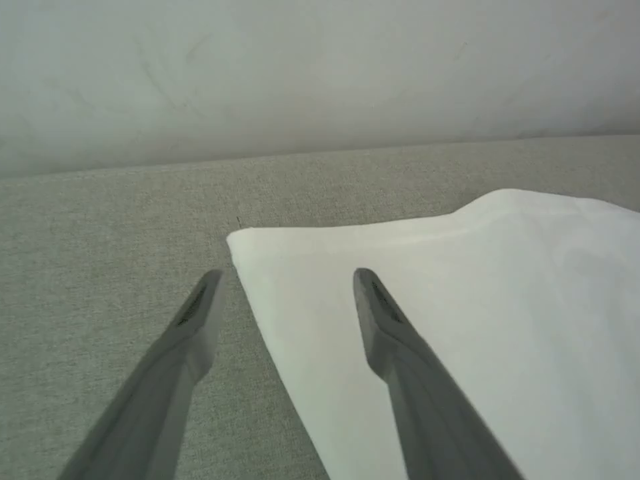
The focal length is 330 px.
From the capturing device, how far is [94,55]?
0.210 meters

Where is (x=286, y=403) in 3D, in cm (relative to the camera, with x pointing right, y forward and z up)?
(-1.6, 15.8, -7.8)

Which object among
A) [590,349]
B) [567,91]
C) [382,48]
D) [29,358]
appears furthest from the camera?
[567,91]

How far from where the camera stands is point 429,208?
22.7cm

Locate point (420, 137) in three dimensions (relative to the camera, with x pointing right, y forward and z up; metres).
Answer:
(0.111, 0.369, 0.115)

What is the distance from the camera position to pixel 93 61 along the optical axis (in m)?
0.214

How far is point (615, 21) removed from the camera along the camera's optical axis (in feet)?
0.874

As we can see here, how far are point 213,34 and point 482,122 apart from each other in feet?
0.961

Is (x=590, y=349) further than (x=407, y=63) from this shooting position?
No

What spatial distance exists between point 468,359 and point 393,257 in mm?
68

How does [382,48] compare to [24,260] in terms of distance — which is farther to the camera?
[382,48]

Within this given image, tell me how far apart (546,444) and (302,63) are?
0.930ft

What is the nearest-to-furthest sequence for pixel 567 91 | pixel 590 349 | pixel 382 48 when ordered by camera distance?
pixel 590 349
pixel 382 48
pixel 567 91

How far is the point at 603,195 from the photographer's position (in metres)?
0.269

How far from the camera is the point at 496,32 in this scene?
25.7 centimetres

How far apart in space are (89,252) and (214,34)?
163mm

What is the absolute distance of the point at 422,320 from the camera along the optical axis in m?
0.189

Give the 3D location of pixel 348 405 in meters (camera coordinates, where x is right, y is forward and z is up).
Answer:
(0.013, 0.162, -0.080)

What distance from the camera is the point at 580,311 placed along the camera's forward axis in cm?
20.5

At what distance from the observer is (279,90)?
27.1 cm

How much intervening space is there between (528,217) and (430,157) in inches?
3.23

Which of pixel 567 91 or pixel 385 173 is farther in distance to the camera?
pixel 567 91

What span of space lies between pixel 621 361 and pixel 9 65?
0.431 meters
